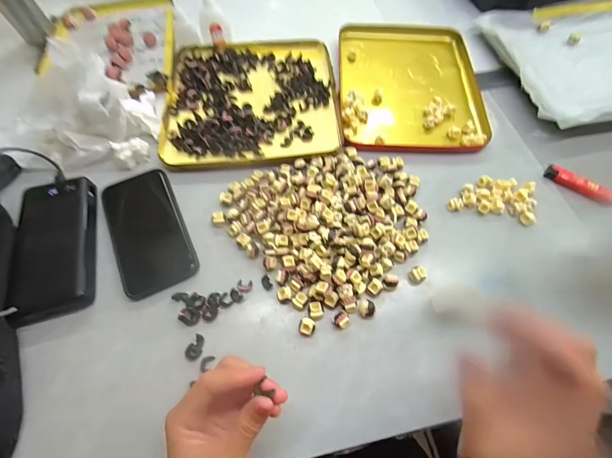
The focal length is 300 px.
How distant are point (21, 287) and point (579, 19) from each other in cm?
90.2

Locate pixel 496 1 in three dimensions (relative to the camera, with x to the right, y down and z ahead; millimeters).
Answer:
(320, -383, 504)

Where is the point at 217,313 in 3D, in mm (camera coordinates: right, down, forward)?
(-92, 87, 311)

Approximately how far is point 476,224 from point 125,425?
0.423 m

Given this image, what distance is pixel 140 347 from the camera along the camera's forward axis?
0.974ft

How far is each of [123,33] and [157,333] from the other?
511 millimetres

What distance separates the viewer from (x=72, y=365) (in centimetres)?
29.0

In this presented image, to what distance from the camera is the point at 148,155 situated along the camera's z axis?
1.316ft

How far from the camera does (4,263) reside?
306mm

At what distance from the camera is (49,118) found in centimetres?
40.9

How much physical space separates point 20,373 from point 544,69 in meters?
0.777

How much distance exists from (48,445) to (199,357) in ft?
0.461

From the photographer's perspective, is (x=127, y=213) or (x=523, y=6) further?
(x=523, y=6)

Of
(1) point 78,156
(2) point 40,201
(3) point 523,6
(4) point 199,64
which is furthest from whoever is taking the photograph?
(3) point 523,6

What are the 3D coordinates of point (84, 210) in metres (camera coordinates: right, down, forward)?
(-0.253, -0.021, 0.342)

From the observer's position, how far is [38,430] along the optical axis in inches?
10.52

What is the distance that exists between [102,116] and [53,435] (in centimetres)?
34.8

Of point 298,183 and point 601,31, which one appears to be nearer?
point 298,183

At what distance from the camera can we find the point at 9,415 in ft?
0.839

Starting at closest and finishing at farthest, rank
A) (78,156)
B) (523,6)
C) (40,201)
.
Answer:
(40,201)
(78,156)
(523,6)

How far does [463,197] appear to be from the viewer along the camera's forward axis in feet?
1.198

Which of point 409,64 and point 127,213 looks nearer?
point 127,213

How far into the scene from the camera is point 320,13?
683 mm
